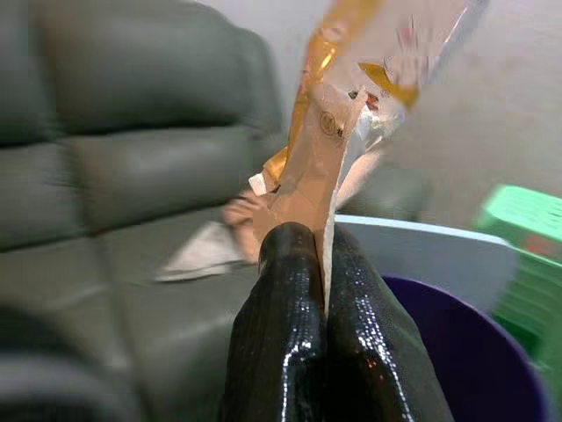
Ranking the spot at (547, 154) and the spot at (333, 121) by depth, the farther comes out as the spot at (547, 154).
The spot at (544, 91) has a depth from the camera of 36.4 inches.
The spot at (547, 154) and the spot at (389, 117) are 42.3 inches apart.
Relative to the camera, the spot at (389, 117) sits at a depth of 4.6 inches.
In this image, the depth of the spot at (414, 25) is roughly 4.4 inches.
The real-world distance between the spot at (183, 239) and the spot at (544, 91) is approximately 39.6 inches.
